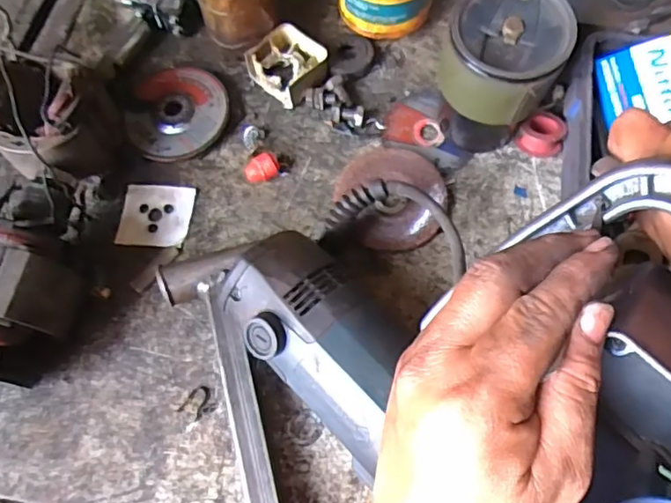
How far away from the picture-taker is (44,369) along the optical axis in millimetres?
407

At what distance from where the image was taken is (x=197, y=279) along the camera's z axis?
421 millimetres

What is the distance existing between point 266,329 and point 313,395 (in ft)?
0.164

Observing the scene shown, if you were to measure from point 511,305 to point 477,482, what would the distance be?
0.066 m

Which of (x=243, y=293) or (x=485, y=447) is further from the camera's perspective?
(x=243, y=293)

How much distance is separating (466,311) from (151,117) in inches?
15.20

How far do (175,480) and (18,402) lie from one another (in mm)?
133

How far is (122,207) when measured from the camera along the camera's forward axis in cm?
48.4

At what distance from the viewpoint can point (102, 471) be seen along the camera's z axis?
39.7 centimetres

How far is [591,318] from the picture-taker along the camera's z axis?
209 mm

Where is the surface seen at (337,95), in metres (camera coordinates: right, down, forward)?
(0.002, -0.135, 0.502)

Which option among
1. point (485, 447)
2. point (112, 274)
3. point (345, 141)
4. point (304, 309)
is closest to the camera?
point (485, 447)

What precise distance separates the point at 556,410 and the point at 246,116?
39.0 centimetres

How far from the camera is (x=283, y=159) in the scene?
49.2cm

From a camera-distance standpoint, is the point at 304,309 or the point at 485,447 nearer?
the point at 485,447

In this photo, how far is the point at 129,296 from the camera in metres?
0.448

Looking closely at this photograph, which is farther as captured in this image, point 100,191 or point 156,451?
point 100,191

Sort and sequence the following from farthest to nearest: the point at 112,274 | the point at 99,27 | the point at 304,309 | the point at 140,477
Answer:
the point at 99,27 > the point at 112,274 > the point at 140,477 > the point at 304,309

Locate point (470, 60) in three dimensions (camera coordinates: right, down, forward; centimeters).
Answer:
(9.3, -13.0, 39.4)

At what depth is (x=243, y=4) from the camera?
0.476 metres

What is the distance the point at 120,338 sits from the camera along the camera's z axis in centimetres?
43.5

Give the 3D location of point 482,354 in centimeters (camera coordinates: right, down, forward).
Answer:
(5.3, 3.7, 20.2)

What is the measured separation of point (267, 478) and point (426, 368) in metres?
0.211
